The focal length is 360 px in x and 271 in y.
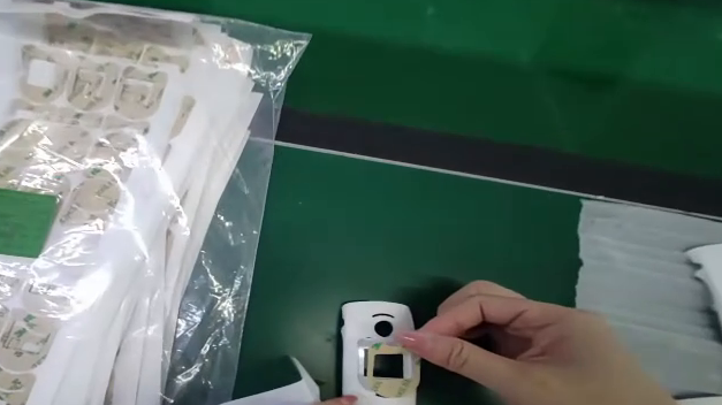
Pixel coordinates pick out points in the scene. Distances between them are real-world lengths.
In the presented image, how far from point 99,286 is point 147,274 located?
0.03 m

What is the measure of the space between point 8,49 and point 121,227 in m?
0.17

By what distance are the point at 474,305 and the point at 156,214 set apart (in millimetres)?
188

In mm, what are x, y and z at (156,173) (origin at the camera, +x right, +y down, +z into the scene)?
(-118, -27, 201)

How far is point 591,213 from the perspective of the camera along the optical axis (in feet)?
1.02

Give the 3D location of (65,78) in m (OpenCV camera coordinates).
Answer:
(-0.178, -0.108, 0.204)

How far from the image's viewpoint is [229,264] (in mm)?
213

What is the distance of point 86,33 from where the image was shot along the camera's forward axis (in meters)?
0.21

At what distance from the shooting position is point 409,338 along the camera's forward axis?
0.639 ft

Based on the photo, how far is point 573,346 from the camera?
178 millimetres

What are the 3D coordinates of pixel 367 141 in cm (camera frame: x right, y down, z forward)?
(0.1, -5.4, 28.4)

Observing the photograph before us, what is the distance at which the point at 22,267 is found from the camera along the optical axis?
0.15 meters

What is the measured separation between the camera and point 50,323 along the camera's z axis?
0.458ft

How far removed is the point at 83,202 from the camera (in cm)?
17.6

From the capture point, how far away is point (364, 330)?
214 mm

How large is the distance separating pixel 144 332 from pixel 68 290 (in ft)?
0.18
